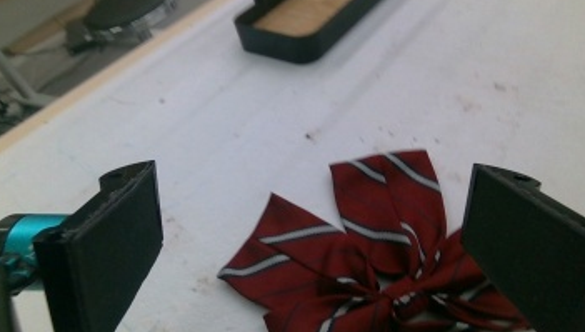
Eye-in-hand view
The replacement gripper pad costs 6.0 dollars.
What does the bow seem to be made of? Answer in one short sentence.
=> It seems to be made of woven fabric.
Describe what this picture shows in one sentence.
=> A dark red bow with pale stripes lies on a marked white tabletop between two black gripper fingers, with a dark-rimmed tray farther back.
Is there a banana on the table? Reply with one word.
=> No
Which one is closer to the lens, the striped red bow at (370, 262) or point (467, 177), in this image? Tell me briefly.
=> The striped red bow at (370, 262), it seems.
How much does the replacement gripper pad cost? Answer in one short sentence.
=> The replacement gripper pad costs 6.0 dollars.
